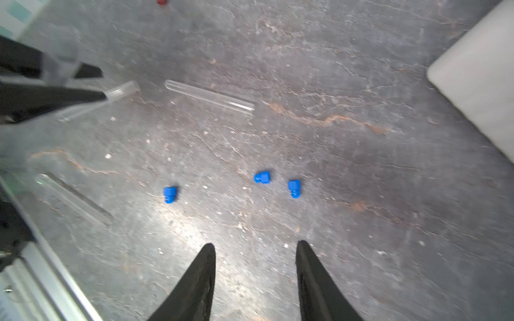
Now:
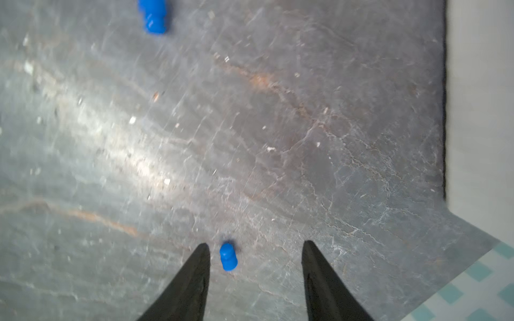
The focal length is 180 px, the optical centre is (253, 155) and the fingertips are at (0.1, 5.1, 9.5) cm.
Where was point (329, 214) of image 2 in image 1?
[472, 317]
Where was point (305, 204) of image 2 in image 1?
[436, 305]
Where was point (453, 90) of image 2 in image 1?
out of view
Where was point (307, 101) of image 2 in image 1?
[397, 212]
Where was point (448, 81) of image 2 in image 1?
out of view
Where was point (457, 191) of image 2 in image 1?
out of view
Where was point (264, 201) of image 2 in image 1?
[393, 303]
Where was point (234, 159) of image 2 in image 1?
[355, 265]
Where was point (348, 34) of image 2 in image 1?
[408, 164]
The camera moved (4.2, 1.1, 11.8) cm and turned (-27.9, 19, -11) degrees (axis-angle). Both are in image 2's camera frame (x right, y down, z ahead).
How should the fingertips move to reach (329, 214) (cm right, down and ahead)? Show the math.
Match in image 1: (472, 317)
Lens distortion: small, but non-square pixels can throw off triangulation
Depth by eye ≈ 20.4 cm
Right of the camera ≈ 8.7 cm
Down from the camera ≈ 6.2 cm
From the fingertips = (right, down, depth) - fingertips = (8.7, 6.2, 20.4) - (0.1, 5.1, 9.5) = (8.6, 1.1, 10.9) cm
Is that point where the fingertips would close? no
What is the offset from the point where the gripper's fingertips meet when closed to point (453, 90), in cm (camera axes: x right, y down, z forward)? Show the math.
Match in image 1: out of view, so can't triangulate
Depth by eye ≈ 17.1 cm
Right of the camera ≈ 19.1 cm
Down from the camera ≈ -5.7 cm
From the fingertips = (right, down, depth) - fingertips = (19.1, -5.7, 17.1) - (0.1, 5.1, 9.5) = (19.0, -10.8, 7.6) cm
Is that point where the fingertips would close? no
